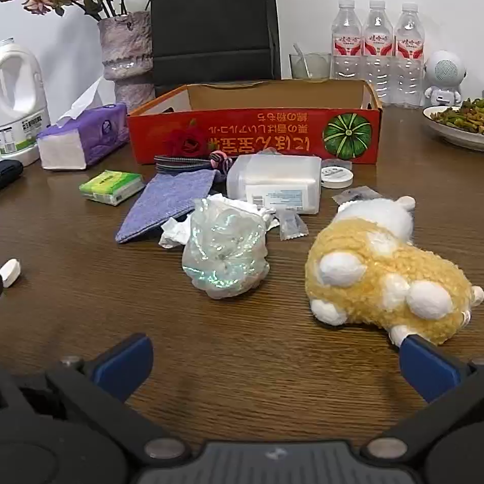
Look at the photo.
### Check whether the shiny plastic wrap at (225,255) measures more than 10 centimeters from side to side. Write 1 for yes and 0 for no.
0

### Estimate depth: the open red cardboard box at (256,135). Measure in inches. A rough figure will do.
about 18 inches

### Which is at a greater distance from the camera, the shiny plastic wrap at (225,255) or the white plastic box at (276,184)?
the white plastic box

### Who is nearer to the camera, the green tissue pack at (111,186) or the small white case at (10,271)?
the small white case

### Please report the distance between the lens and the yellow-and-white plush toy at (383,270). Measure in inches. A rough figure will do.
about 8 inches

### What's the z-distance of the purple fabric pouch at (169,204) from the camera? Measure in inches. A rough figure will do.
about 13 inches

